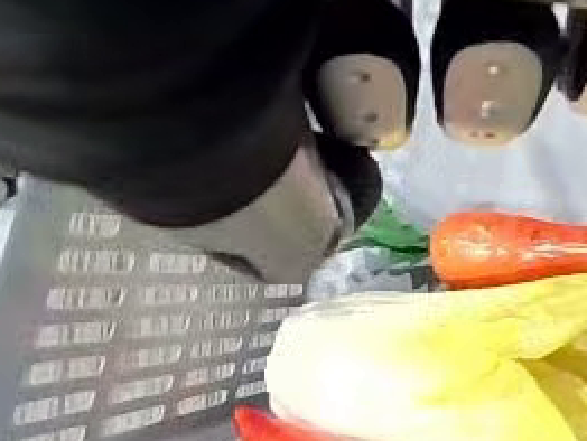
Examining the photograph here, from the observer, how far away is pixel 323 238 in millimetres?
109

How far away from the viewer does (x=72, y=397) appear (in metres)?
0.318

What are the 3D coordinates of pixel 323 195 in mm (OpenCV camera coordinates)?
(5, -4, 102)

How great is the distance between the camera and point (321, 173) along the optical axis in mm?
99

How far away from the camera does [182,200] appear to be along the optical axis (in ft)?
0.265

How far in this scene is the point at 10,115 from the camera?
0.067m

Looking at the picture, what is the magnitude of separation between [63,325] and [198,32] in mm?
269

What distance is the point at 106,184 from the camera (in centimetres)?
7.5

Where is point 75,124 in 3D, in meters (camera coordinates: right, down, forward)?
(-0.020, -0.009, 0.066)

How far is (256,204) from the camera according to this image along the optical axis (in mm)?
90

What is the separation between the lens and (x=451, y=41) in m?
0.087

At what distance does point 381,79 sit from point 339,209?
0.023m

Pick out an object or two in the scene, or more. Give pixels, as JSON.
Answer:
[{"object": "pale yellow leafy vegetable", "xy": [464, 388]}]
